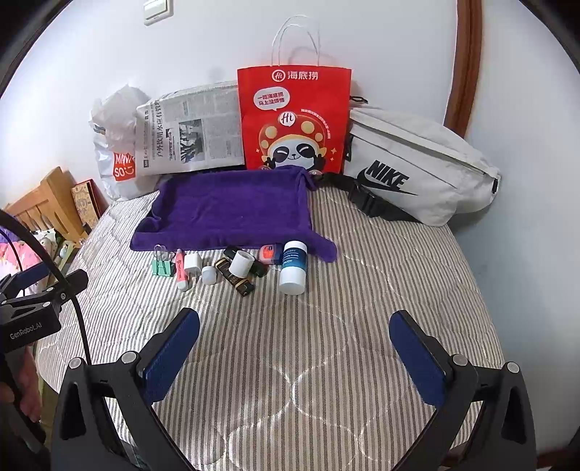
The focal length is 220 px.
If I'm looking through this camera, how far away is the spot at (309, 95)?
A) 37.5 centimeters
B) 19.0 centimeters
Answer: A
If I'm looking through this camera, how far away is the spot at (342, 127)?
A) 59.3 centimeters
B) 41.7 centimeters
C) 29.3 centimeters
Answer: B
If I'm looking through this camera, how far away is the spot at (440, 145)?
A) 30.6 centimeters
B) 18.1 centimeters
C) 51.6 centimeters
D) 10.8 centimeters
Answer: A
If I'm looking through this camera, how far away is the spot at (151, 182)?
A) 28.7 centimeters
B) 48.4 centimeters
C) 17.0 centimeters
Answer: B
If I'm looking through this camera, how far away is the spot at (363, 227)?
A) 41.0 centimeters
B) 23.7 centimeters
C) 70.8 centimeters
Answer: A
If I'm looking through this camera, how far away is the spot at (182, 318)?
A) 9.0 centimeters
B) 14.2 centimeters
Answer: A
